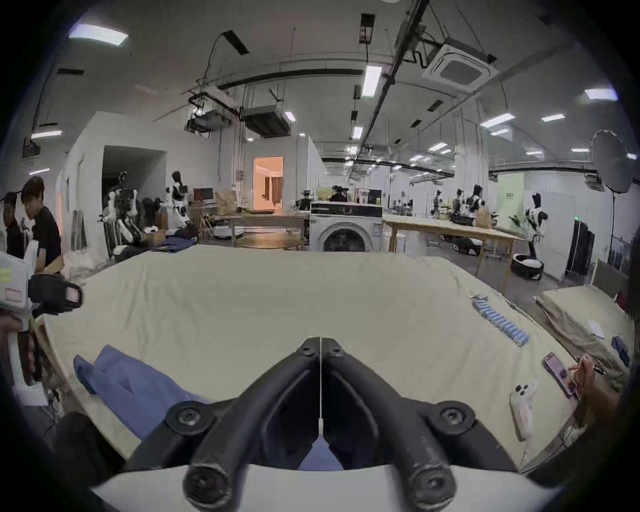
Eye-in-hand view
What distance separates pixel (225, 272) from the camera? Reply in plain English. Seen from the camera, pixel (225, 272) lies at a depth of 0.74m.
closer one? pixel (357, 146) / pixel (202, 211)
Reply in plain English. From the camera's viewpoint, the closer of pixel (357, 146) and pixel (202, 211) is pixel (202, 211).
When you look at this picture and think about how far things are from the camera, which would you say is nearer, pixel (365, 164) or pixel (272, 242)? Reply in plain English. Between pixel (365, 164) and pixel (272, 242), the one that comes first in depth is pixel (272, 242).
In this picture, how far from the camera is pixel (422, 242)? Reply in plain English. The camera is separated from pixel (422, 242) by 4.43m.
